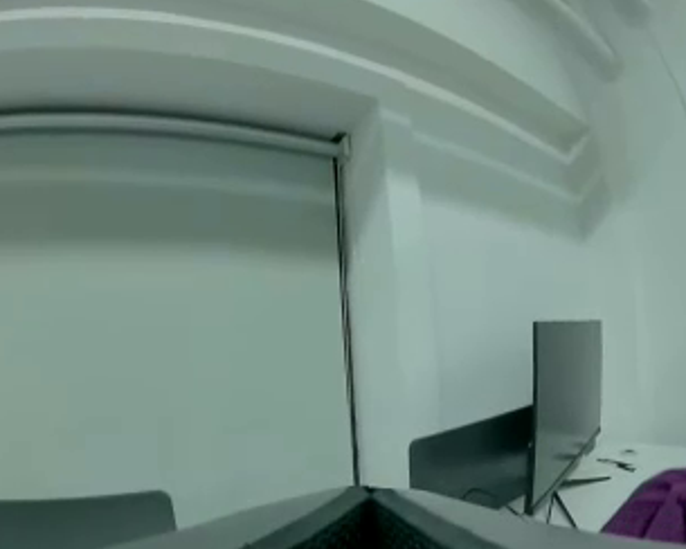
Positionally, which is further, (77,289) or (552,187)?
(552,187)

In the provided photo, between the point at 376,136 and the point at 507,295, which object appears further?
the point at 507,295

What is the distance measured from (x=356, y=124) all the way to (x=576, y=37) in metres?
0.72

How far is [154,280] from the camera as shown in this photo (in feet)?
2.37

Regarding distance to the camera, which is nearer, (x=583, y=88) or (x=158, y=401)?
(x=158, y=401)

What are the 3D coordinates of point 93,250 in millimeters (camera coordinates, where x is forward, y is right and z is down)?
(679, -555, -66)

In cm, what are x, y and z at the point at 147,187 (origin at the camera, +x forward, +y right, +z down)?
(75.9, -46.4, -21.4)

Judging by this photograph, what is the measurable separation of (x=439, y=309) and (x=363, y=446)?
40.7cm

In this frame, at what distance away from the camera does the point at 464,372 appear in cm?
78.3

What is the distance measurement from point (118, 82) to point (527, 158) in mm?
1272

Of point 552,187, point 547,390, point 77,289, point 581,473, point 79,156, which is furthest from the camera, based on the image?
point 552,187

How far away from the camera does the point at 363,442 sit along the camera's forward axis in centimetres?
80.5

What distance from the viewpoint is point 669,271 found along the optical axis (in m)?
0.97

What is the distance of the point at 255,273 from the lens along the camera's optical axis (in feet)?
2.71

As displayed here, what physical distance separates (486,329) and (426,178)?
435 mm

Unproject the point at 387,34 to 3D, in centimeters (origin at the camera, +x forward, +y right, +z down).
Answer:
(85.2, 11.2, -66.6)

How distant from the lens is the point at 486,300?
88.0 cm

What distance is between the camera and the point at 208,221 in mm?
804

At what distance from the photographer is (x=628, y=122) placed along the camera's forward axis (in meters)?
1.12

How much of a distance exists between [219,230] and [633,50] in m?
1.82

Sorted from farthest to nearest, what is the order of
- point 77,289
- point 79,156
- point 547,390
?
point 79,156 > point 77,289 > point 547,390

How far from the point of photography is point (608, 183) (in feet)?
3.90

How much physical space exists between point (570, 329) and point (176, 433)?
91.5 cm
